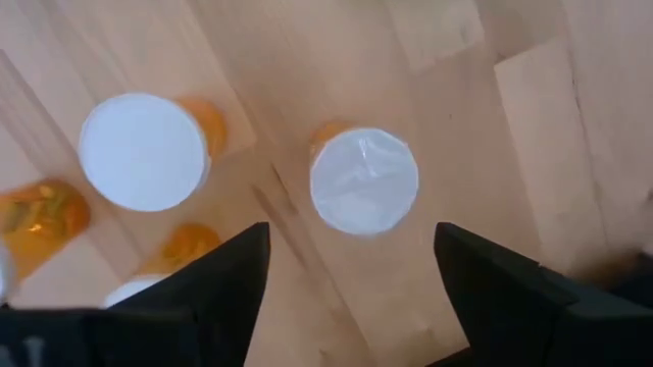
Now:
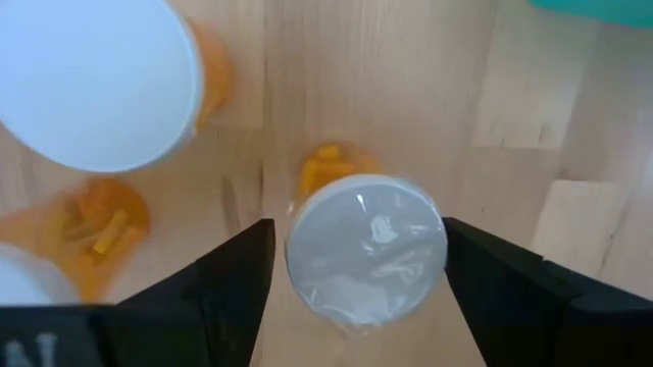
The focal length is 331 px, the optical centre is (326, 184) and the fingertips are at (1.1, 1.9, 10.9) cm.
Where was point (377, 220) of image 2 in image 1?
[358, 155]
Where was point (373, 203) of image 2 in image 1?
[351, 148]
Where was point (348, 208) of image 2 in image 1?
[337, 155]
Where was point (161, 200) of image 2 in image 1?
[220, 222]
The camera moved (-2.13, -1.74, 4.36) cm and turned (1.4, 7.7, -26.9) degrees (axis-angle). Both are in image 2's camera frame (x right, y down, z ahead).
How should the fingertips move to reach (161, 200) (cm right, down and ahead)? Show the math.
Match in image 1: (220, 222)
Lens distortion: small
Corrected for the turn = (220, 222) rotated by (-1.4, -7.7, 26.9) degrees = (162, 166)
Shift in y = 166 - 200 = -34 px
Pixels from centre = 166 - 184 = -18 px
Depth = (focal length · move down - pixels from centre · move ahead) / shift = (331 · (-1.74) - (-18) · 4.36) / (-34) = (-575.94 - (-78.48)) / (-34) = -497.46 / (-34) = 14.6 cm
Right of the camera = (x - centre x) · depth / focal length = (161 - 326) · 14.6 / 331 = -7.3 cm
Down from the camera = (y - centre y) · depth / focal length = (200 - 184) · 14.6 / 331 = 0.7 cm
From the fingertips = (right, down, depth) - fingertips = (-7.3, 0.7, 14.6) - (1.1, 1.9, 10.9) = (-8.4, -1.2, 3.7) cm
Between the fingers? no
